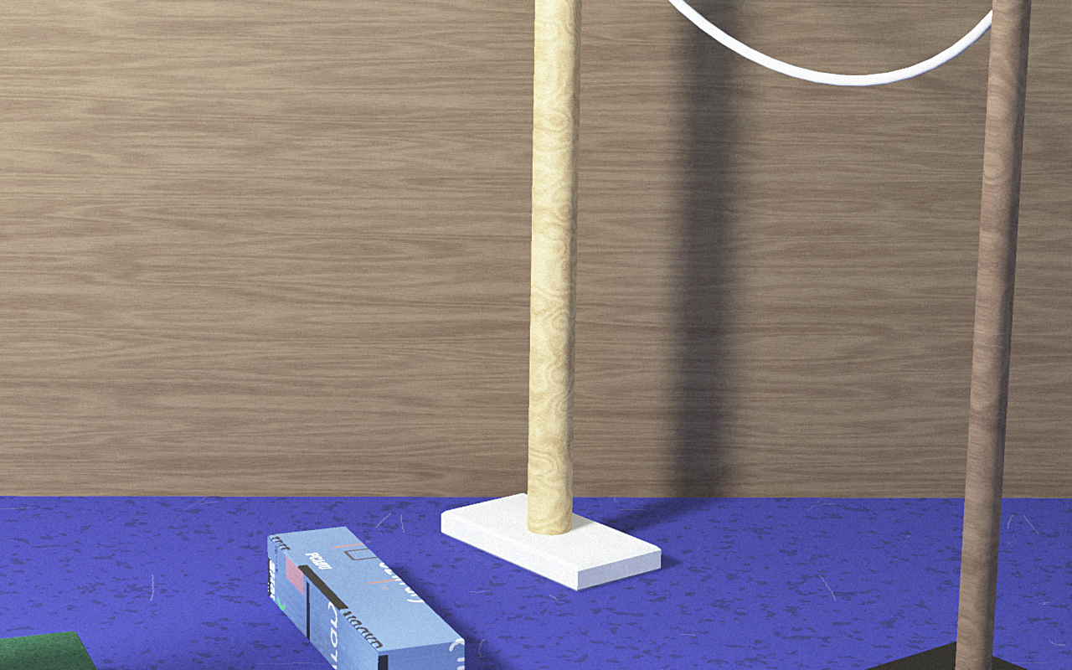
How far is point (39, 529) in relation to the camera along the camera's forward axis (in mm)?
1686

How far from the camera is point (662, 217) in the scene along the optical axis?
5.639ft

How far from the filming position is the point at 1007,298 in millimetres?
1348

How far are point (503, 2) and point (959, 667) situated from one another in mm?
511

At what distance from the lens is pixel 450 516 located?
1679 mm

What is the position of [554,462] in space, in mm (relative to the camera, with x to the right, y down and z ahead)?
(10, 73, 1632)

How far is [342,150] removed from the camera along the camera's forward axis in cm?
170.1

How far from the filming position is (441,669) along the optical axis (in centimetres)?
142.1

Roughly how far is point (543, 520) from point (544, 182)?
0.650 ft

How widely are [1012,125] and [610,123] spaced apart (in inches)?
16.45

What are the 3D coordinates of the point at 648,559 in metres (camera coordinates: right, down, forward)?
(0.064, 0.128, 1.623)

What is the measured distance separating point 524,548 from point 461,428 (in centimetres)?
14.3

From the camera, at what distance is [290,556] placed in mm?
1537

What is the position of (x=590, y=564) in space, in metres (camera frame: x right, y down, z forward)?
(0.030, 0.129, 1.597)

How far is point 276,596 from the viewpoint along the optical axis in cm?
156.5

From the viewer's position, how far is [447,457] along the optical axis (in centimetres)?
175.2

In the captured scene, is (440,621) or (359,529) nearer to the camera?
(440,621)

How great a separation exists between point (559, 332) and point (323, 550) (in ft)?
0.613

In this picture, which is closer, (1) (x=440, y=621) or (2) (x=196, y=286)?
(1) (x=440, y=621)

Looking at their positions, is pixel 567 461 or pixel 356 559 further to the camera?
pixel 567 461

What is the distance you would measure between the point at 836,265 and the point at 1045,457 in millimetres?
182
